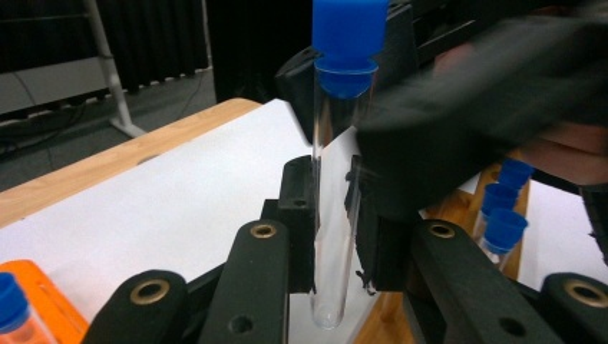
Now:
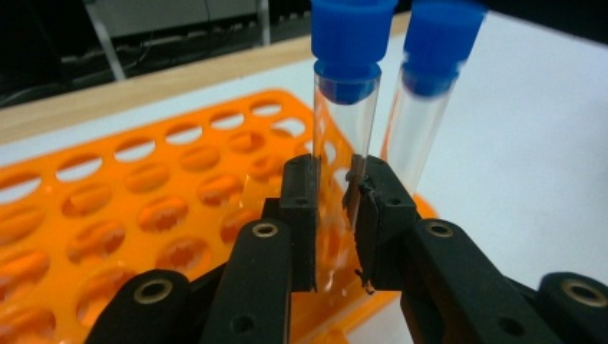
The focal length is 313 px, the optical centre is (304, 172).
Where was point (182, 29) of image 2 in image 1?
[19, 111]
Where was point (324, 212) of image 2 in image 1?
moved
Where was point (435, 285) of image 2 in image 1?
on the gripper
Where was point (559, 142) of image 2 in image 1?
hidden
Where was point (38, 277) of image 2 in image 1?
out of view
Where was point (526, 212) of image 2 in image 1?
hidden
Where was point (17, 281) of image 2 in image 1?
out of view
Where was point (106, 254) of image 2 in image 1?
out of view
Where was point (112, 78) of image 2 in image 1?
out of view
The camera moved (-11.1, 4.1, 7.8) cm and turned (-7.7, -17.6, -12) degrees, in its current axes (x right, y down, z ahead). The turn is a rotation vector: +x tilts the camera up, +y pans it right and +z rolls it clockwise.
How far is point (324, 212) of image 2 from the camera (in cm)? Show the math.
Same point in image 1: it moved, so can't triangulate
Depth by eye ~ 8.1 cm
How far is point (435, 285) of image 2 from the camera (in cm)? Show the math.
Same point in image 1: it moves with the camera, so can't triangulate
Depth by eye ~ 5.8 cm
